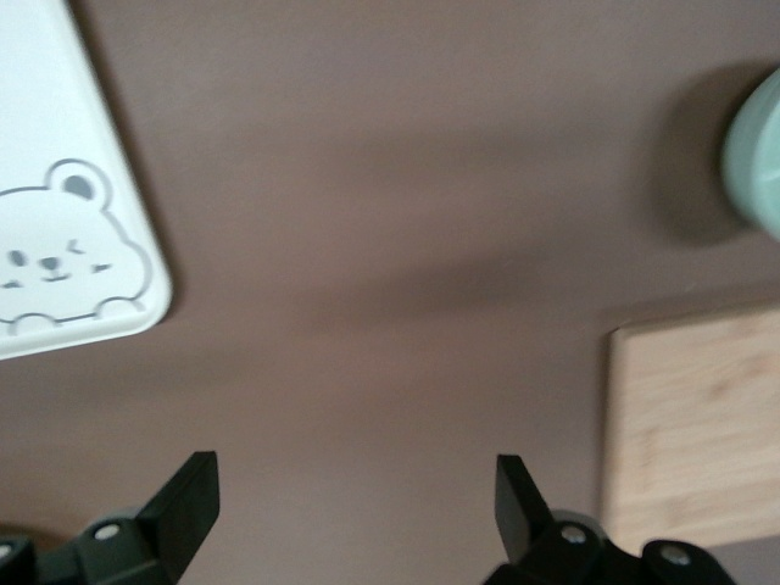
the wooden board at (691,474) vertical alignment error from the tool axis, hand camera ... Down: 4.8 inches.
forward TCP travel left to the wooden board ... 8.7 inches.
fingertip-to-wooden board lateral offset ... Right: 10.6 inches.
